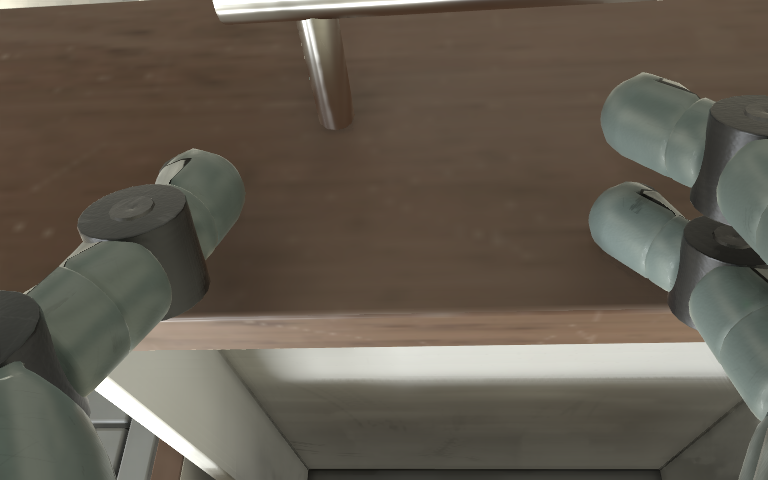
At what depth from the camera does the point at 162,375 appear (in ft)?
0.929

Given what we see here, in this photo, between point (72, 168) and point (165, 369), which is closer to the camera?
point (72, 168)

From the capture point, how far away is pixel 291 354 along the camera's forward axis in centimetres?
36.1

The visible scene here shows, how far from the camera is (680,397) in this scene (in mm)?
409

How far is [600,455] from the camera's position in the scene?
534 millimetres

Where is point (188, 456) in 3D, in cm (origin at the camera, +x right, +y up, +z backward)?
(-10.6, -11.7, -33.2)

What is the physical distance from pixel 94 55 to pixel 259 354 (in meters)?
0.216

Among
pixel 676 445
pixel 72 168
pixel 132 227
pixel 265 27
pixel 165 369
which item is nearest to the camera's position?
pixel 132 227

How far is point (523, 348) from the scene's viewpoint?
1.140ft

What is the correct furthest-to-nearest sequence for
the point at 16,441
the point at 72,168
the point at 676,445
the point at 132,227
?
the point at 676,445 > the point at 72,168 > the point at 132,227 > the point at 16,441

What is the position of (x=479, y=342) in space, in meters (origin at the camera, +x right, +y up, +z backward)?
(0.022, -0.023, -0.140)

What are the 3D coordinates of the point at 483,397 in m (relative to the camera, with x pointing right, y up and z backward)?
(0.068, -0.107, -0.417)

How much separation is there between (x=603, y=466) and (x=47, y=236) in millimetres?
547

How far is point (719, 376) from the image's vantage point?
1.236 feet

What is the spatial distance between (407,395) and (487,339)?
0.952ft

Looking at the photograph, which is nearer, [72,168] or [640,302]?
[640,302]

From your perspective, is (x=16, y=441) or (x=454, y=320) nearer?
(x=16, y=441)

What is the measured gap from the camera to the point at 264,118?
6.47 inches

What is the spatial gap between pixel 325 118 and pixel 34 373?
97 millimetres

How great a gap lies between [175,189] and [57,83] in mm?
96

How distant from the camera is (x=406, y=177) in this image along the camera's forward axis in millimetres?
149

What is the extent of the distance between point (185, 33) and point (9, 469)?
154 mm

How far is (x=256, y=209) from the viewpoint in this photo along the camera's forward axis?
147 millimetres
